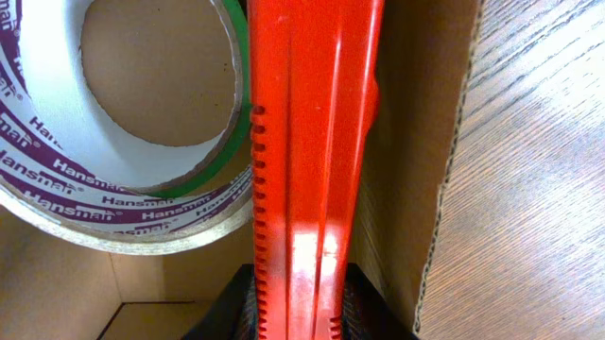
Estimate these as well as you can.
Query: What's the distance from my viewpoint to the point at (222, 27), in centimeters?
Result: Around 13.6cm.
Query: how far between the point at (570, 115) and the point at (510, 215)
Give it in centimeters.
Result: Around 6.1cm.
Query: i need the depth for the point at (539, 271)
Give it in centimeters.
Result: Around 19.2cm.
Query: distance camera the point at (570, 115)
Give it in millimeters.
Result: Around 157mm.
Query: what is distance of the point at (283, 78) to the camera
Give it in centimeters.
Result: Around 5.8cm.
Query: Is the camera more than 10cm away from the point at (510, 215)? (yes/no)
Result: Yes.
